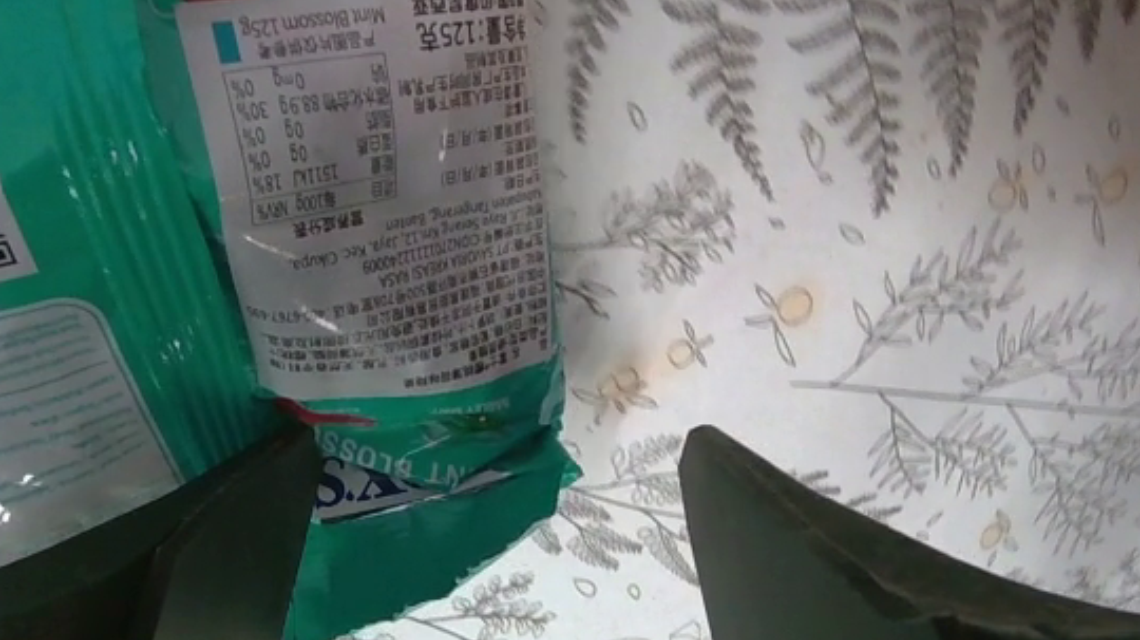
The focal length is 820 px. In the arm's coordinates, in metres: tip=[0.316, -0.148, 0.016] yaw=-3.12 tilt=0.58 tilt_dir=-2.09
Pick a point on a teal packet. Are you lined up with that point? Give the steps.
Teal packet: at (36, 330)
Where the gripper would land: (492, 443)
Gap right in the picture ≈ -0.067 m
Gap up in the picture ≈ 0.033 m
Picture right, in the arm's axes = (cos(yaw), sin(yaw)) = (cos(-3.12), sin(-3.12)) = (-1.000, -0.022)
Picture up, in the arm's axes = (-sin(yaw), cos(yaw)) = (0.022, -1.000)
Move = gap right * picture right + gap up * picture up = -0.067 * (-1.000, -0.022) + 0.033 * (0.022, -1.000) = (0.068, -0.032) m
New position = tip + move = (0.316, -0.148) + (0.068, -0.032) = (0.384, -0.180) m
Length of the move = sqrt(0.068^2 + (-0.032)^2) = 0.075 m
Lined up (within 0.02 m)? 0.075 >= 0.02, so no
